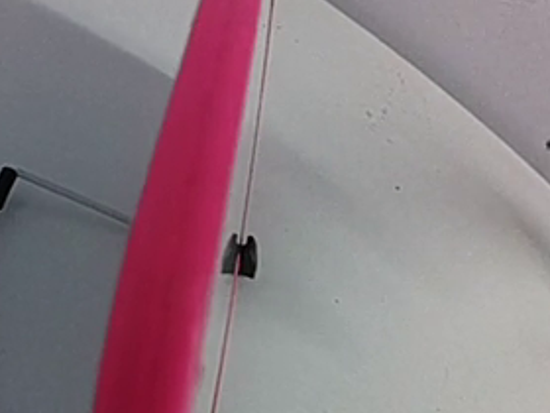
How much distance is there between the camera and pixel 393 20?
2.521 feet

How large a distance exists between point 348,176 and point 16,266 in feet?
0.985

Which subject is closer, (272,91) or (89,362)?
(89,362)

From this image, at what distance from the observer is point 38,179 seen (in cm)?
40.7

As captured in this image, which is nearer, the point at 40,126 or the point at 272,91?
the point at 40,126

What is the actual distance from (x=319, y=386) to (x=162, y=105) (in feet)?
0.795

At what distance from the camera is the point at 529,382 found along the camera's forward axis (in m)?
0.536

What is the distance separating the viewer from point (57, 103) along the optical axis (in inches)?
18.15

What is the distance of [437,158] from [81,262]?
0.401 meters

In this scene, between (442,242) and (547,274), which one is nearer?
(442,242)

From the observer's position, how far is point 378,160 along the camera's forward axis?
60.6 cm

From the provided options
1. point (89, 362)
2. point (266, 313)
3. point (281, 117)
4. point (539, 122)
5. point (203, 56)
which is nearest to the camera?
point (203, 56)

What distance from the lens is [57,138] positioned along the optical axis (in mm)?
439

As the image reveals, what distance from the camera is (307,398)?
1.344 ft

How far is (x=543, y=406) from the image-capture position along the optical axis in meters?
0.528

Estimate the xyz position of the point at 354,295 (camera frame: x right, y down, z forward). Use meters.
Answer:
(0.059, 0.064, 0.485)

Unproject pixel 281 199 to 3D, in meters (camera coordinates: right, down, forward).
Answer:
(0.005, -0.005, 0.508)

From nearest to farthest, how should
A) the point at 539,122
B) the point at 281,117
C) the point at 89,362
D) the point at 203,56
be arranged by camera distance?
1. the point at 203,56
2. the point at 89,362
3. the point at 281,117
4. the point at 539,122

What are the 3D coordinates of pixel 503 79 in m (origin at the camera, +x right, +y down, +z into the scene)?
(0.274, -0.153, 0.762)

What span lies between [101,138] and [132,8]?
175 millimetres

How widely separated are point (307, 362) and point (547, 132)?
0.510 metres

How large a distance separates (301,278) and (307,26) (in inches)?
13.13

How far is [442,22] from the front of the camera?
75.0 cm
